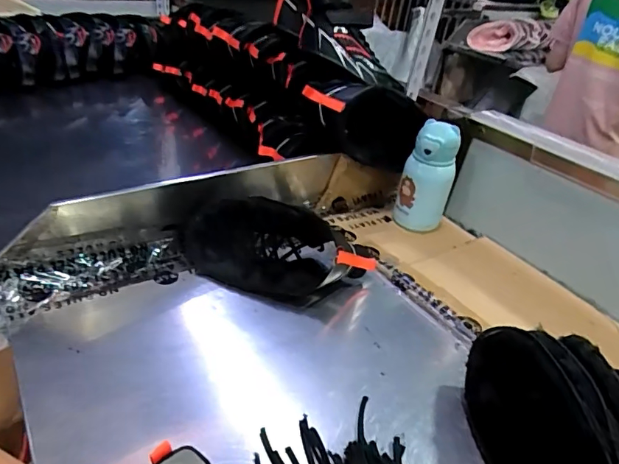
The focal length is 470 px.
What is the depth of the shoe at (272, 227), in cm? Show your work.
Edge pixels: (182, 224), (363, 274)
Actual size parallel to the image plane ≈ 26.0 cm
Size in the image = sqrt((363 - 182)^2 + (274 - 224)^2) = 188 px
Depth = focal length * actual size / size in the image = 470 * 26.0 / 188 = 65.0 cm
